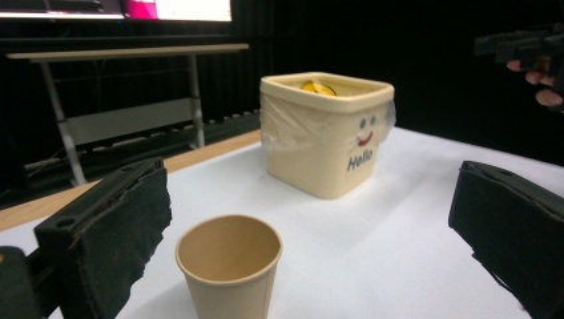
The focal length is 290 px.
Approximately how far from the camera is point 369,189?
0.443 meters

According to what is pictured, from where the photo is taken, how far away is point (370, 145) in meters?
0.431

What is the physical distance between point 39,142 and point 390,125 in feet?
6.370

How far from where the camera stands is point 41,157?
166.0 cm

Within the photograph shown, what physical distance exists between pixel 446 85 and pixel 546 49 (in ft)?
1.420

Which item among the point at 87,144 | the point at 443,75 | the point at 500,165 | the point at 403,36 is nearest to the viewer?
the point at 500,165

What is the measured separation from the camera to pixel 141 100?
1998 mm

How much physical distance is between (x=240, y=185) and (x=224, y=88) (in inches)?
90.24

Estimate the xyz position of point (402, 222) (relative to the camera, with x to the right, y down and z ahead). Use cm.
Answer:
(15.7, 8.2, 37.1)

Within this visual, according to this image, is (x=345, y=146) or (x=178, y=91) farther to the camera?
(x=178, y=91)

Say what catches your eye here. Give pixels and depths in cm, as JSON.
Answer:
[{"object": "cream square tub", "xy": [326, 130], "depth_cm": 36.8}, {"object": "brown paper cup", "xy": [229, 270], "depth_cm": 25.7}]

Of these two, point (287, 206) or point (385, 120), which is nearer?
point (287, 206)

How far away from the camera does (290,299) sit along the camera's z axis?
25.9cm

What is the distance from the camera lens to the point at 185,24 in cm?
188.3

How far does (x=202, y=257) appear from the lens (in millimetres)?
238

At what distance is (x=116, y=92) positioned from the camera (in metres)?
1.854

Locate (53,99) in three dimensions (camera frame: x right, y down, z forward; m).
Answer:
(-1.113, -0.295, 1.401)

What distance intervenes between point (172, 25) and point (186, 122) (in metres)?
0.908
